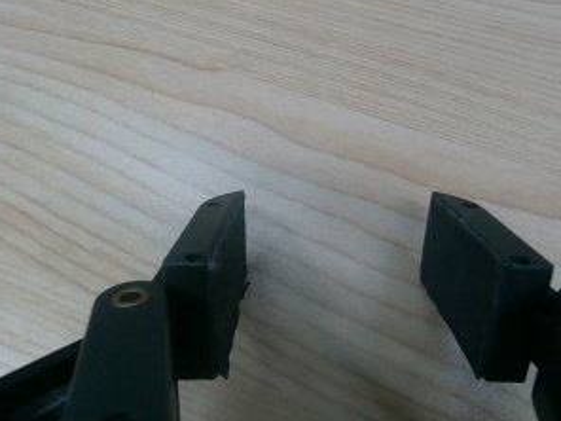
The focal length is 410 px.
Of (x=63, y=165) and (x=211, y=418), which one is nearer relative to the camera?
(x=211, y=418)

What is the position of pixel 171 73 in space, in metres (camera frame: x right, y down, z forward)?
(-0.038, -0.048, 0.145)

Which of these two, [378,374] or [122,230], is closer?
[378,374]

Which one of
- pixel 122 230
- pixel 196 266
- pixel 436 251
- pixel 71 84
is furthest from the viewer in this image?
pixel 71 84

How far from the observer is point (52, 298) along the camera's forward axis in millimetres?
109

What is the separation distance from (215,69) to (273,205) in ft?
0.194

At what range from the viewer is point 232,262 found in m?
0.081

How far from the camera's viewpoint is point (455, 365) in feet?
0.317

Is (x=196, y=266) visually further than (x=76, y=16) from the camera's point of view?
No

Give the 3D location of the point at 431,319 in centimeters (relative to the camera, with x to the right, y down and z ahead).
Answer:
(3.8, 2.7, 10.2)

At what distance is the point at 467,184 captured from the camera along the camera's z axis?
0.394ft

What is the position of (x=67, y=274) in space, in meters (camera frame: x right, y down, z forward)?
(-0.057, 0.017, 0.112)

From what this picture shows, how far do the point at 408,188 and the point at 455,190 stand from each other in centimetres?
1.4

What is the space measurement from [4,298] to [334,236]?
0.089 m

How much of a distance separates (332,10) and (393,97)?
4.9cm

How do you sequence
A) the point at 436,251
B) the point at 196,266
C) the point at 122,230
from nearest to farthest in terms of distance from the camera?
the point at 196,266, the point at 436,251, the point at 122,230

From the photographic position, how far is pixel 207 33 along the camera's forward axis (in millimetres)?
155

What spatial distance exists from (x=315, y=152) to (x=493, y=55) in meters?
0.078

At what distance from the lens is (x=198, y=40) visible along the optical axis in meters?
0.153

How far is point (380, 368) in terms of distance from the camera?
0.319 ft

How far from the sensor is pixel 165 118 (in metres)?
0.136

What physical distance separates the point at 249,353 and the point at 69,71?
4.63 inches

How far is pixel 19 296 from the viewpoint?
0.360 ft
